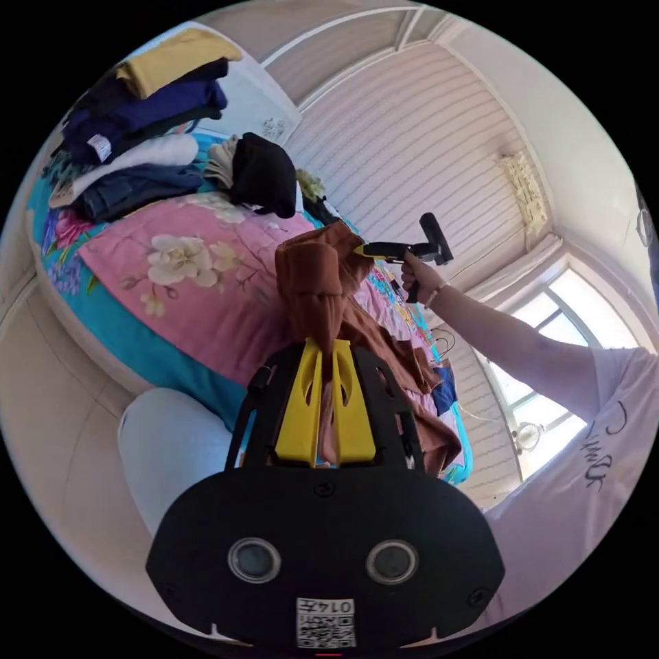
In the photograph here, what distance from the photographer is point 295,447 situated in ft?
0.202

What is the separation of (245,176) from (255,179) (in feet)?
0.101

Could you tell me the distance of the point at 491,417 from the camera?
1.396 m

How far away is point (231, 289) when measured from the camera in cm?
30.8

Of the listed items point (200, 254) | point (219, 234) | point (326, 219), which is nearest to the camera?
point (200, 254)

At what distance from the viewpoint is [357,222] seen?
1921 mm

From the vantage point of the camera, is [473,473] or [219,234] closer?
[219,234]

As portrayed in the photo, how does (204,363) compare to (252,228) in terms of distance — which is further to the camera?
(252,228)

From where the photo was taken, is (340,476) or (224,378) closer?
(340,476)

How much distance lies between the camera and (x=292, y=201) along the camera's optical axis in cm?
48.9

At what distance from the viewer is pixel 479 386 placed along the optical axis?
1.663m

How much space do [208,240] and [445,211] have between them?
7.780 ft

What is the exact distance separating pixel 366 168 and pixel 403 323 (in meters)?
1.659

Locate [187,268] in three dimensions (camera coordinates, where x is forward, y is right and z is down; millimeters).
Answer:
(251, -232, -109)

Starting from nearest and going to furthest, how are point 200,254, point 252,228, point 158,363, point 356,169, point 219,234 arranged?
point 158,363
point 200,254
point 219,234
point 252,228
point 356,169

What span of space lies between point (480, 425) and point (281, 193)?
7.490 feet

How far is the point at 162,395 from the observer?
197mm

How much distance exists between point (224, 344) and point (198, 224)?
0.269 metres

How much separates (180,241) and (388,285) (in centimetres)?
140.6

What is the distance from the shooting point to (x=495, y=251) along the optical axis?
1821 mm

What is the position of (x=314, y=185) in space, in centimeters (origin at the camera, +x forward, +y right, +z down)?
(115.8, -12.2, -110.3)

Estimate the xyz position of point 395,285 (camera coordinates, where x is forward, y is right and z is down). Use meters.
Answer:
(1.602, 0.568, -0.438)

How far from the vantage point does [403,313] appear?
1355mm
